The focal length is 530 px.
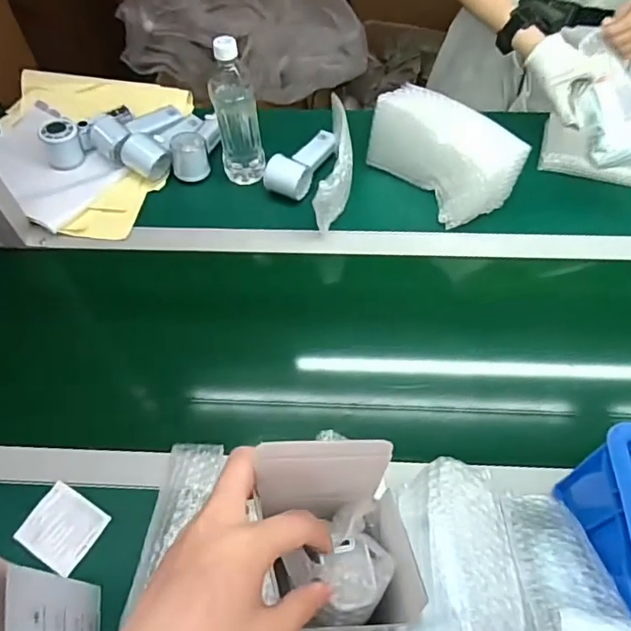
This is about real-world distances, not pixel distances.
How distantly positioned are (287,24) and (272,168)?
966 millimetres

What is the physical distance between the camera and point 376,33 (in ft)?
5.67

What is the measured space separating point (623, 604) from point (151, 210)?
75.7 cm

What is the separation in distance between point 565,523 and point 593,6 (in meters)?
0.76

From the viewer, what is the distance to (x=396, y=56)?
5.489ft

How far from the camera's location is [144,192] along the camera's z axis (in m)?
0.84

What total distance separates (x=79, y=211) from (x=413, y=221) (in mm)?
546

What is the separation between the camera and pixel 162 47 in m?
1.68

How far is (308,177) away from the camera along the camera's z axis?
815mm

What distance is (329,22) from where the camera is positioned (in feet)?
4.91

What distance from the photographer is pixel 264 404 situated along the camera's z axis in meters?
0.65

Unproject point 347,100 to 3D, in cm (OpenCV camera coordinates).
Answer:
(10.5, -71.0, 176.2)

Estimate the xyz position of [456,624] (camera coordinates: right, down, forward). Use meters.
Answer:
(0.095, 0.207, 0.358)

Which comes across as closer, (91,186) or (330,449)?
(330,449)

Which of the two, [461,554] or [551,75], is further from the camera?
[551,75]

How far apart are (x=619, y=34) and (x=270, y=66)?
3.633 feet

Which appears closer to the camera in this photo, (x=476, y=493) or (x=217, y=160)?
(x=476, y=493)

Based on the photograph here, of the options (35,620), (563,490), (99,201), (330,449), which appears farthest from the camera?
(99,201)

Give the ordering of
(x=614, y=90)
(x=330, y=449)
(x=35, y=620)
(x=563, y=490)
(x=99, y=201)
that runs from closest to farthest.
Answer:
1. (x=330, y=449)
2. (x=35, y=620)
3. (x=563, y=490)
4. (x=614, y=90)
5. (x=99, y=201)

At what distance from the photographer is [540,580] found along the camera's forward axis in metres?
0.42

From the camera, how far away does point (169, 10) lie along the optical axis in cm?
140.7

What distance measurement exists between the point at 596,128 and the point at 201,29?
1247 mm

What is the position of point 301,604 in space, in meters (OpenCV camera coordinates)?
(-0.007, 0.142, 0.262)
